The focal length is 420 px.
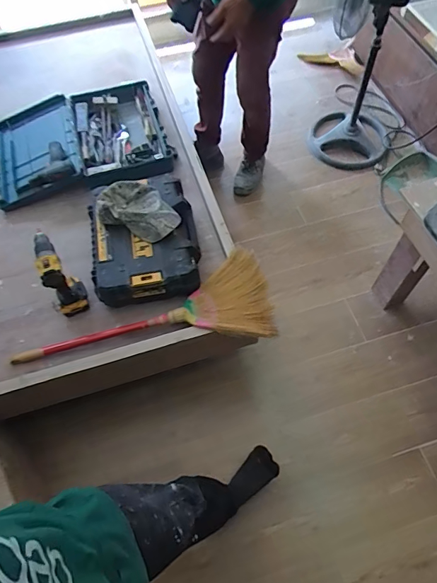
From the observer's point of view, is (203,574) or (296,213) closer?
(203,574)

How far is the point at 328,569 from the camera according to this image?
1.24 meters

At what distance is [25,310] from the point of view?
4.109ft

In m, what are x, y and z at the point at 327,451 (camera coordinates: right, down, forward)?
(0.369, 0.542, 1.413)

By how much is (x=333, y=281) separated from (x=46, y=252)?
1.12 meters

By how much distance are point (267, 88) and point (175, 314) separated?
0.94 m

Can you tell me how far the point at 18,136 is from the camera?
145.7 centimetres

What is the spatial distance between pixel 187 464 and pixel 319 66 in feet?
7.09

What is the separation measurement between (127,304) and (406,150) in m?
1.46

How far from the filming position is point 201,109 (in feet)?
5.43

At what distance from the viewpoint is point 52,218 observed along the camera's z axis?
139.0cm

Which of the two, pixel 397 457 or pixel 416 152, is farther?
pixel 416 152

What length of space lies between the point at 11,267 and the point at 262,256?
3.109 feet

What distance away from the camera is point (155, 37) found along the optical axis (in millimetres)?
2314

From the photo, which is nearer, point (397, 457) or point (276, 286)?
point (397, 457)

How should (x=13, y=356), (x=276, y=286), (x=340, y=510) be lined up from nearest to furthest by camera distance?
1. (x=13, y=356)
2. (x=340, y=510)
3. (x=276, y=286)

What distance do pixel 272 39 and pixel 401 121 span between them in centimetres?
102.1

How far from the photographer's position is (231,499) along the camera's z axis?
1.15 metres

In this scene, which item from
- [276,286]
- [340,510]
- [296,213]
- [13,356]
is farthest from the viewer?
[296,213]

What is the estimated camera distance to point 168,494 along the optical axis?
867 mm

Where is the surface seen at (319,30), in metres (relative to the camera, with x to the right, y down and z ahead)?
(0.555, -1.430, 2.275)

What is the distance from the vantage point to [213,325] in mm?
1192

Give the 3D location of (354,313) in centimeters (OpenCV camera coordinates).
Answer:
(53.8, 8.5, 164.4)
